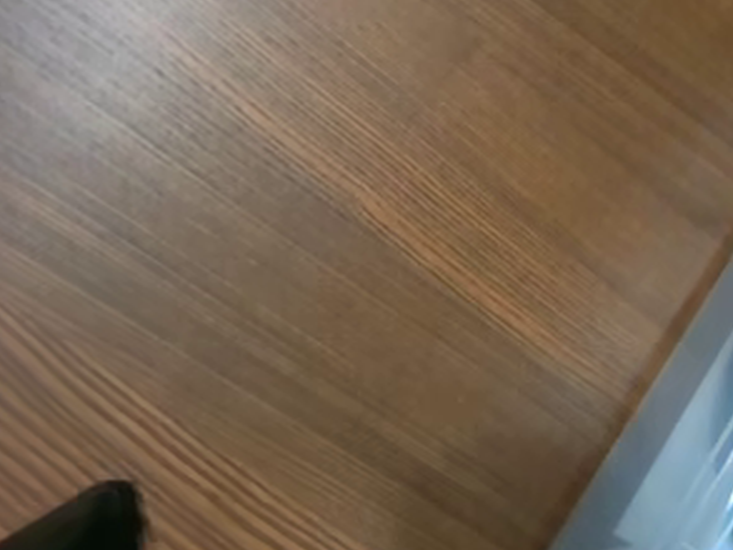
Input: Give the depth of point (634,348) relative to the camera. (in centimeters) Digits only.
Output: 38.7
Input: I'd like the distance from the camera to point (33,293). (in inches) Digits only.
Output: 14.7
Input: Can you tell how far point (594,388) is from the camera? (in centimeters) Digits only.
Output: 38.7
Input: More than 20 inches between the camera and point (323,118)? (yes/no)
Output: No
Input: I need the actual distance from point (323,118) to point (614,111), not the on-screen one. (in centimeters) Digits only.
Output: 14.0
